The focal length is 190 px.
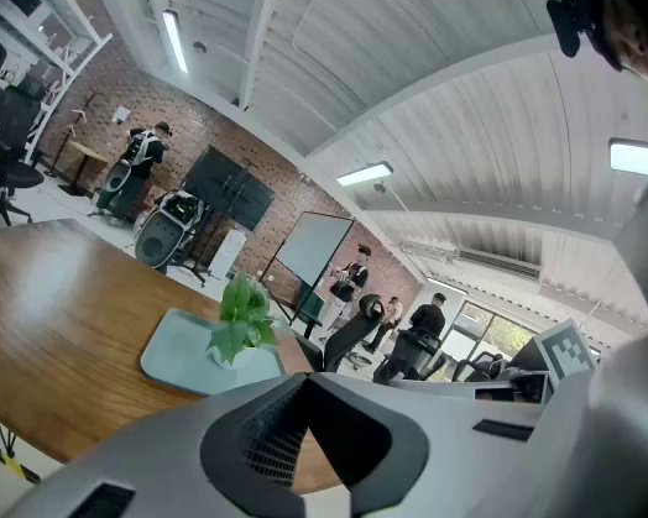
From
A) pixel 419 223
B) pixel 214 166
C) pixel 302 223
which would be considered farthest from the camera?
pixel 419 223

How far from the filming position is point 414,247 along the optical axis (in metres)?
4.518

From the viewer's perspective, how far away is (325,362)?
1191 mm

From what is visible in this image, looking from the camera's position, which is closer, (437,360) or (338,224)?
(437,360)

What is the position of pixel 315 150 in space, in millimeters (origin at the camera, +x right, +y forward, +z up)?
(-120, 3122, 1947)

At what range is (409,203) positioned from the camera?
3270 mm

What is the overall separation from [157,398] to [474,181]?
3.075 meters

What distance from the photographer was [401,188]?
311.7 cm

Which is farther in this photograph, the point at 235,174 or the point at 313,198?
the point at 313,198

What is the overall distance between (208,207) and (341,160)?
2.439 meters

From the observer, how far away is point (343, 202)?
4.134 metres

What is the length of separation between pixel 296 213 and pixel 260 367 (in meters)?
3.525

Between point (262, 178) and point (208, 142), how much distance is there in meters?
1.192

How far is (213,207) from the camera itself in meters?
2.327

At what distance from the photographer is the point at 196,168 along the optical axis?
2114 millimetres

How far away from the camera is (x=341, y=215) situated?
13.929 ft

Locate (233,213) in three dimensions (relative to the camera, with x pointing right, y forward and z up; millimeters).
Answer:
(-1301, 2505, 684)

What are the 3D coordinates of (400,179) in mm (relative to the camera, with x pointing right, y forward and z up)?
(1260, 2922, 1322)

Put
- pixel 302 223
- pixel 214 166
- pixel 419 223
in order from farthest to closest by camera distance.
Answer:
pixel 419 223
pixel 302 223
pixel 214 166

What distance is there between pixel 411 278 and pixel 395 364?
4538mm

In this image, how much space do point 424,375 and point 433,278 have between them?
4.371 meters

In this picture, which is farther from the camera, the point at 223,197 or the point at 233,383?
the point at 223,197

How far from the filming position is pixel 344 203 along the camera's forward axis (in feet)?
13.623
